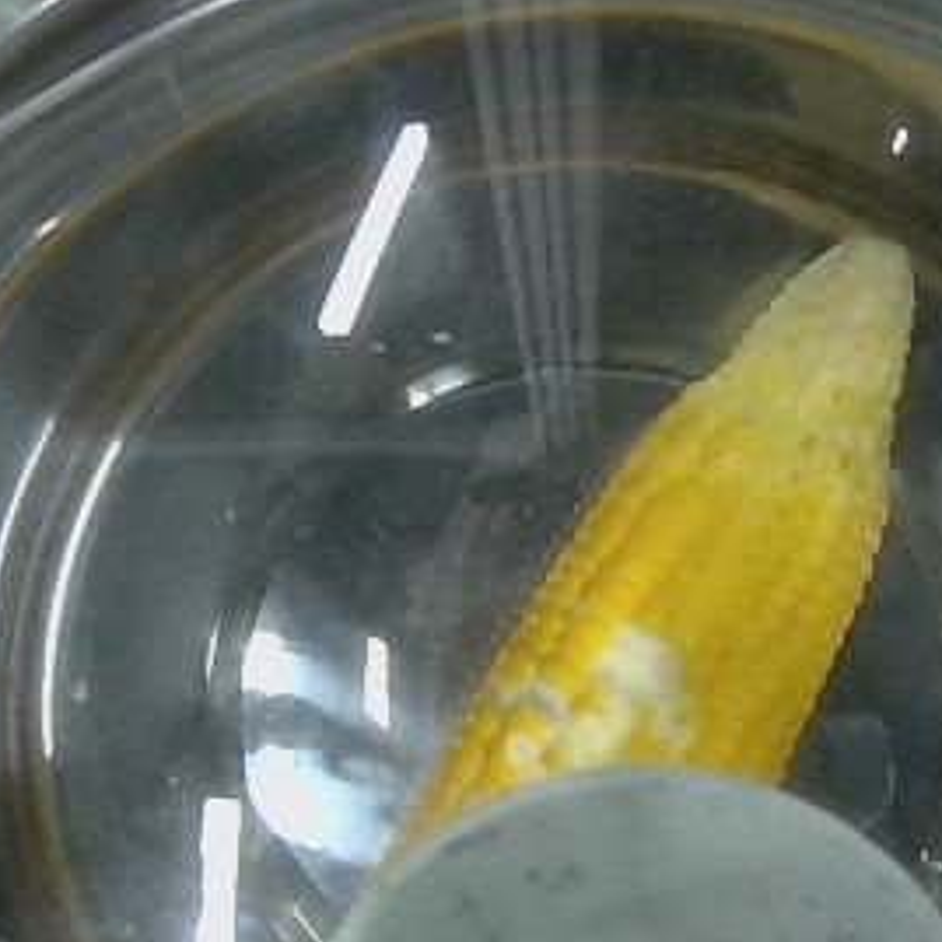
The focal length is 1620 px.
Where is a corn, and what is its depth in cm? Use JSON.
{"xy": [677, 635], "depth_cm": 22.8}
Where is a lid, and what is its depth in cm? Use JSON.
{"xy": [85, 565], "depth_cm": 25.0}
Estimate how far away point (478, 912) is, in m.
0.157
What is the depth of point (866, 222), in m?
0.238
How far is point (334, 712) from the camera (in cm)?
28.4
